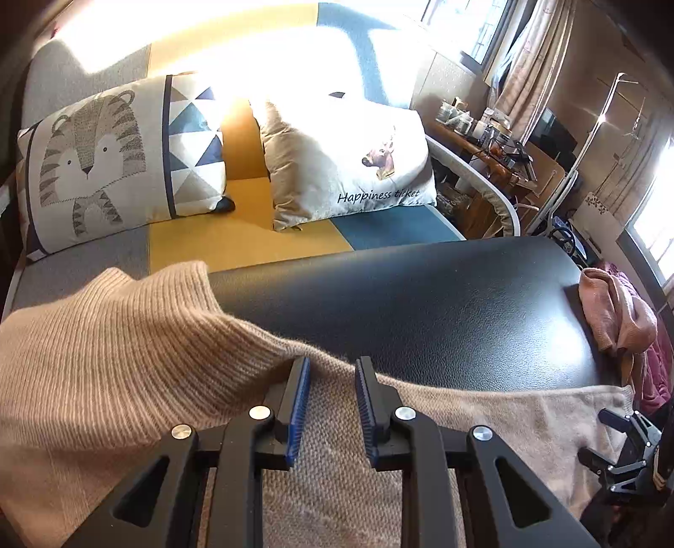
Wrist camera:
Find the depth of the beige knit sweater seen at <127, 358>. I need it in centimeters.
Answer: It's about 10 centimeters away.
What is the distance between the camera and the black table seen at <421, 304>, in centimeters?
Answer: About 19 centimeters from the camera.
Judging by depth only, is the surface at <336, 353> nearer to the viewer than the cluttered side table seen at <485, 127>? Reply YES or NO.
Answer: YES.
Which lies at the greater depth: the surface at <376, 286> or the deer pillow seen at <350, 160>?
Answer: Looks like the deer pillow seen at <350, 160>.
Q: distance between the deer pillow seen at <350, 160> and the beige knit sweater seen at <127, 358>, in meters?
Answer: I'd say 0.52 meters.
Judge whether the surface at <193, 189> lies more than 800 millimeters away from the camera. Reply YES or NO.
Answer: NO.
